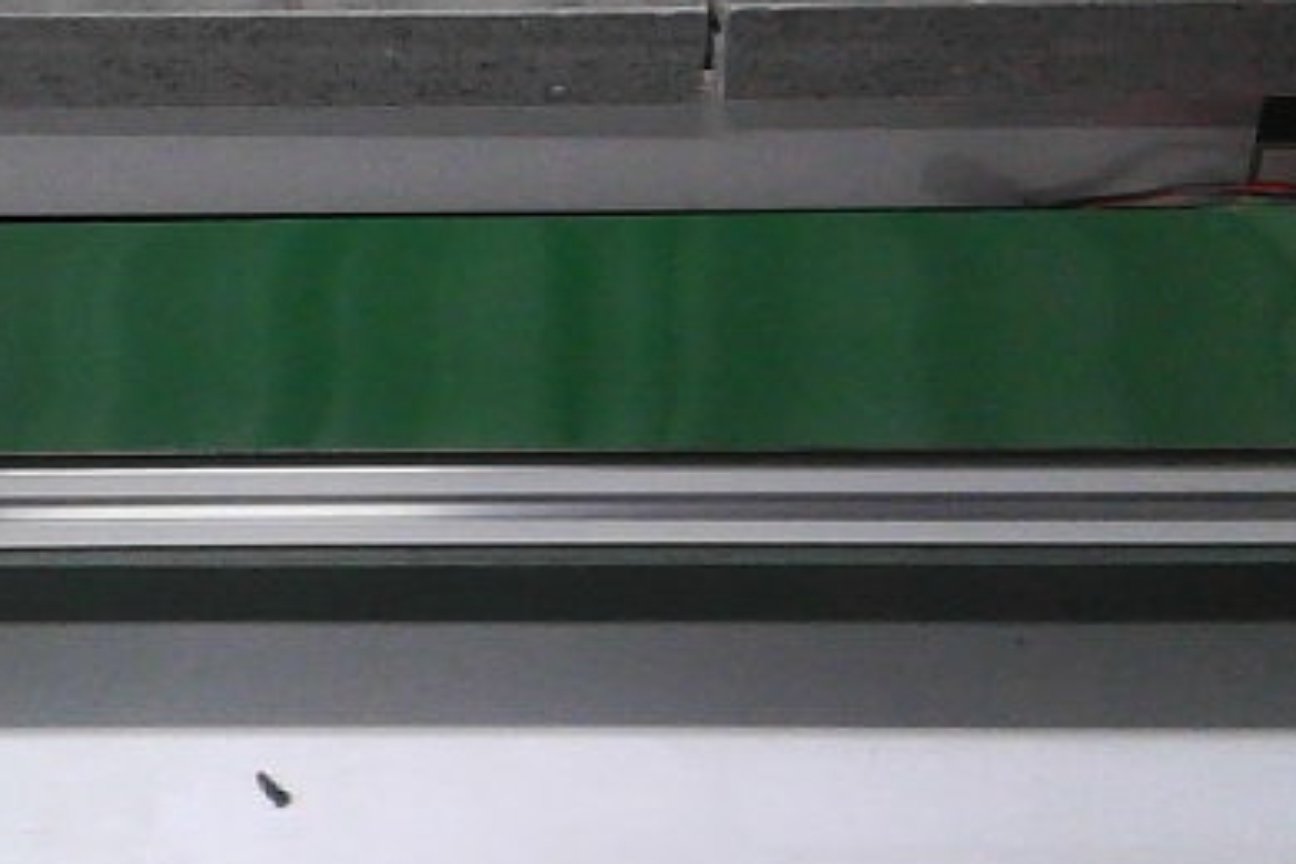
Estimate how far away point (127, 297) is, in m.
0.446
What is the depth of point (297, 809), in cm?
35.6
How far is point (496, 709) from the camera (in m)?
0.387
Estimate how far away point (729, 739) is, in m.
0.375
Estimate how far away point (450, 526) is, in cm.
36.9
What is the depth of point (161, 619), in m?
0.425
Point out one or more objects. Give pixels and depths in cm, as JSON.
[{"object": "grey rear conveyor panel", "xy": [41, 164], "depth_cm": 68.9}, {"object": "green conveyor belt", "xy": [1058, 327], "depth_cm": 41.4}]
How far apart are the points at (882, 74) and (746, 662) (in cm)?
32.1
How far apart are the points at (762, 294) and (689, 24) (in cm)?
23.1
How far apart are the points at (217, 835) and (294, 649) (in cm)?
7.0
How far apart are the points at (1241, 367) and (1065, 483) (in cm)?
6.4
